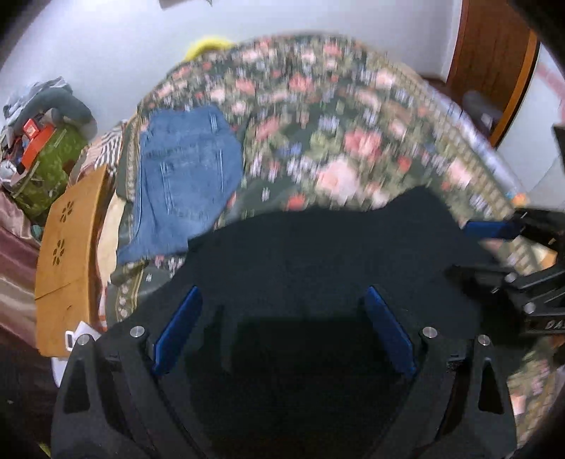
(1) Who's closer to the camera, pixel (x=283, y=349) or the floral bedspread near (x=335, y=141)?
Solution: pixel (x=283, y=349)
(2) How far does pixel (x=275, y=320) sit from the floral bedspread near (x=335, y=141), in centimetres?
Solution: 22.0cm
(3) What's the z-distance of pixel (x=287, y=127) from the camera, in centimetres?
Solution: 26.5cm
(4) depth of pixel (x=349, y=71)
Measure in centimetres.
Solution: 41.0cm
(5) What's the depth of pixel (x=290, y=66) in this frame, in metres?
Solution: 0.435m
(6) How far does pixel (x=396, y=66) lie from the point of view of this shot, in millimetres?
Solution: 380mm
